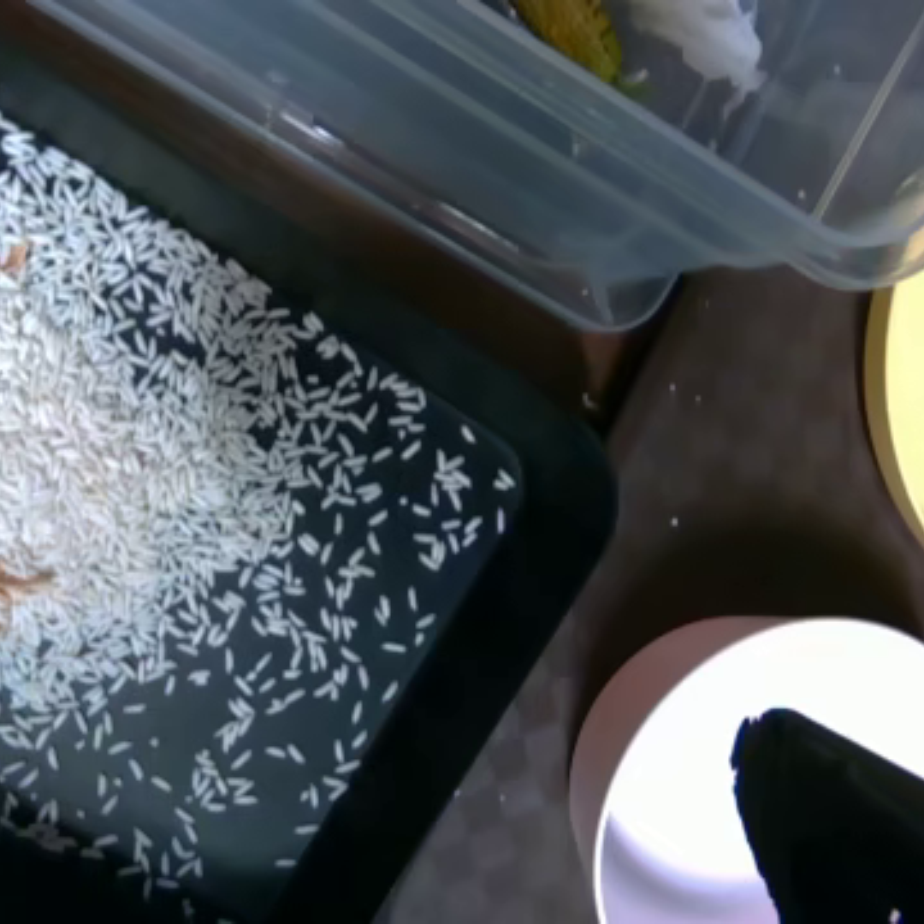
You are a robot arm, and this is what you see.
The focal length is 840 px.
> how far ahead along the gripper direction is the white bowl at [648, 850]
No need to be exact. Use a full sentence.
Along the tool axis, the white bowl at [648, 850] sits beyond the tool tip by 11 cm.
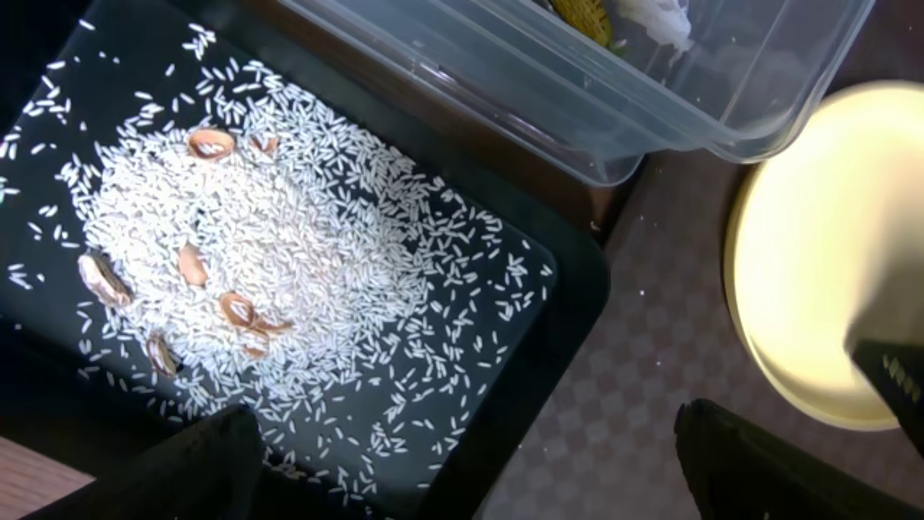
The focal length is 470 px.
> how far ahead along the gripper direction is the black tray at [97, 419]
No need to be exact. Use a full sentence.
Along the tool axis, the black tray at [97, 419] sits beyond the tool tip by 9 cm.
